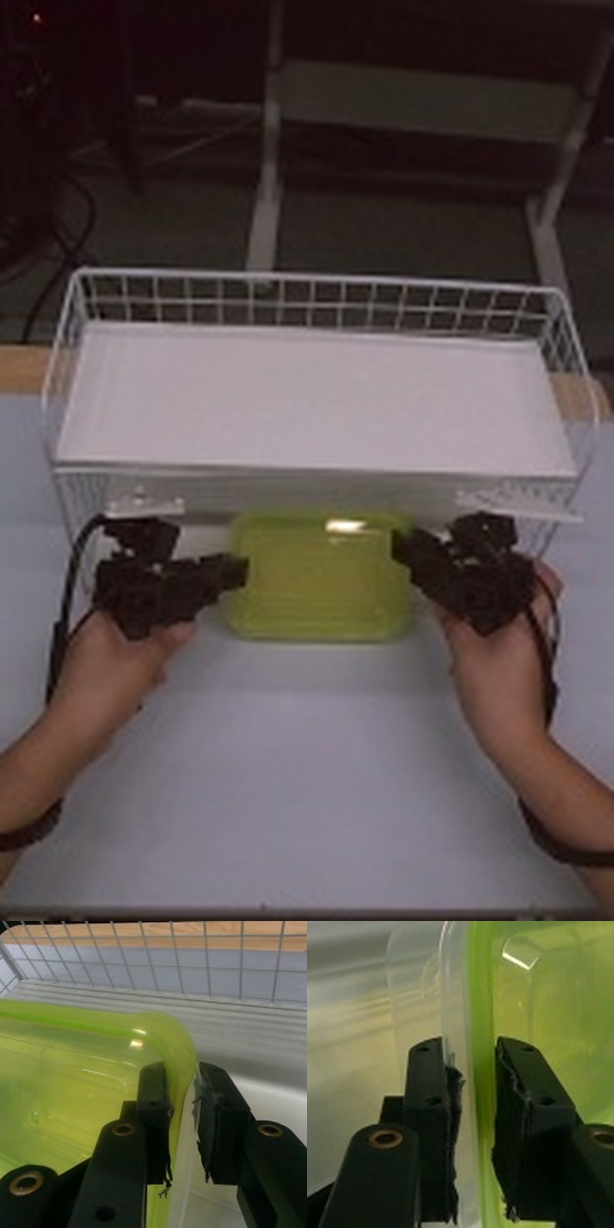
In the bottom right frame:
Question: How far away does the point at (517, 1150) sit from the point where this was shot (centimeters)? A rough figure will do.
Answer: Approximately 8 centimeters.

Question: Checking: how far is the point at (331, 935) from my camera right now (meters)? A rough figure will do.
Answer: Approximately 0.18 meters.

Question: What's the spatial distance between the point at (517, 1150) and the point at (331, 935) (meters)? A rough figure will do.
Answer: Approximately 0.14 meters.

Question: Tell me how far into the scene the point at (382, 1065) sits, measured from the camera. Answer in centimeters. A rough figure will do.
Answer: Approximately 16 centimeters.

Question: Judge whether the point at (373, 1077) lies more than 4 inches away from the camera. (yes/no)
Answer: Yes.

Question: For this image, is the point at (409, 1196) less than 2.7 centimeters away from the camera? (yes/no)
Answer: No.

